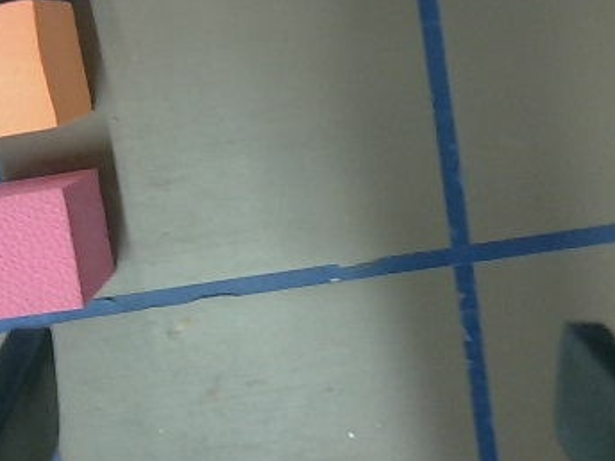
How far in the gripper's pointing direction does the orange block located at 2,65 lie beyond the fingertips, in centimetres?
23.6 centimetres
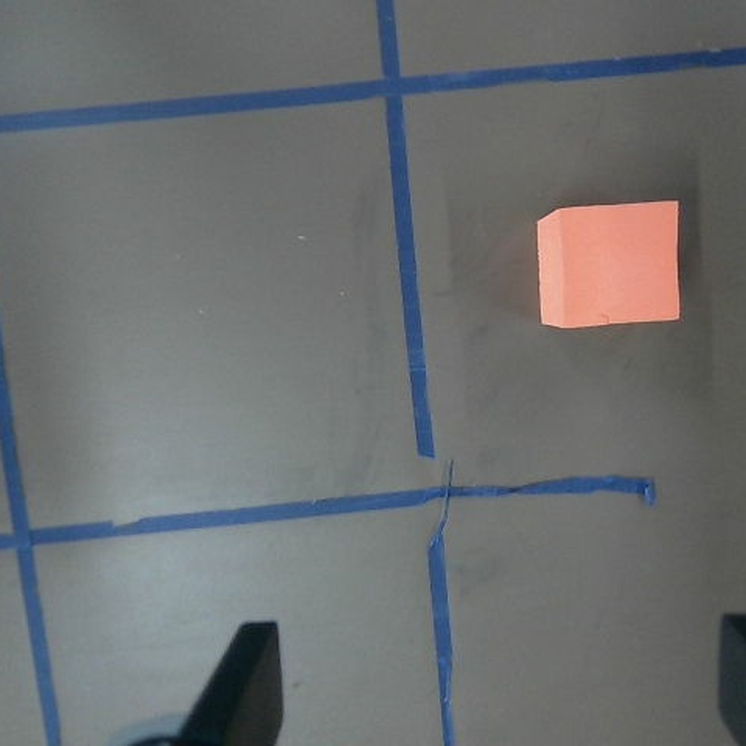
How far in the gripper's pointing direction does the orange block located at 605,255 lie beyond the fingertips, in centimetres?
21.2 centimetres
